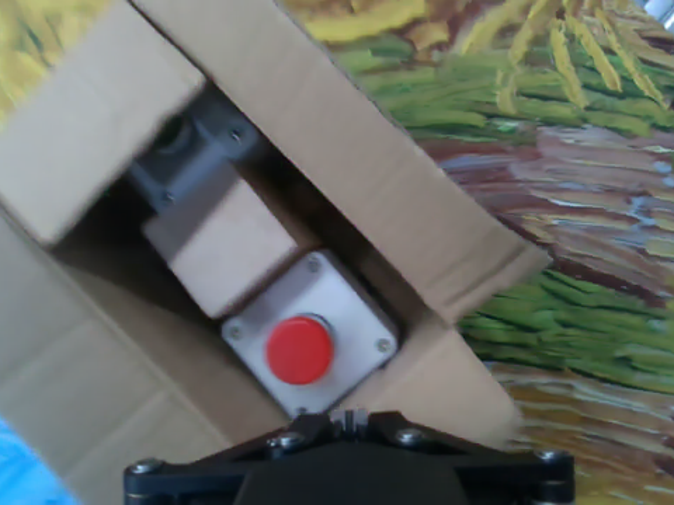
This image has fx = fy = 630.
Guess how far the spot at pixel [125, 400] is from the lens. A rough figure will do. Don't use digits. Eleven inches.
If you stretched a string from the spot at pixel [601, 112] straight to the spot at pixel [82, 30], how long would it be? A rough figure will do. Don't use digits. Thirteen inches.
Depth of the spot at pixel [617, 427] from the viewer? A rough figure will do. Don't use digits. Sixteen inches.
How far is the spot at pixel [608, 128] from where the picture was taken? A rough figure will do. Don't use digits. Sixteen inches.
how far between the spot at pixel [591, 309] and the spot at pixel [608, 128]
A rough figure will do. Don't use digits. Five inches.
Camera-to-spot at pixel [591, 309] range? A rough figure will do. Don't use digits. Sixteen inches.
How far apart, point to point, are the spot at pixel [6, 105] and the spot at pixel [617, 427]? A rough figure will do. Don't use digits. Eighteen inches.
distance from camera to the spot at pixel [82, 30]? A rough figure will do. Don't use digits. Seventeen inches.
